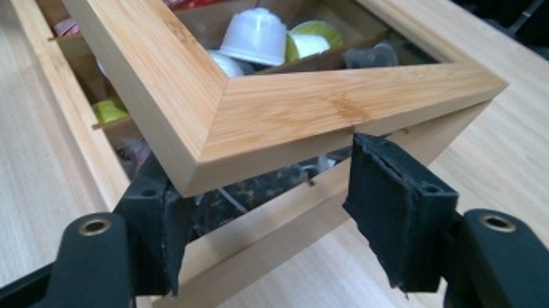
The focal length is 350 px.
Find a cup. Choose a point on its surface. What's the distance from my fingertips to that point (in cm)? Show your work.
Where the fingertips would meet: pixel (269, 155), depth ~ 11.2 cm
Cup: pixel (252, 44), depth ~ 22.6 cm
Forward = object depth - fingertip depth = 22.6 - 11.2 = 11.4 cm
Right of the fingertips ~ -0.2 cm
Down from the fingertips ~ -6.5 cm
Distance = sqrt(forward**2 + right**2 + down**2) = sqrt(11.4**2 + (-0.2)**2 + (-6.5)**2) = 13.1 cm
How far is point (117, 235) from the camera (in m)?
0.062
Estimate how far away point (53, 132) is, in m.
0.235
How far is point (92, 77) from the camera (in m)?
0.211
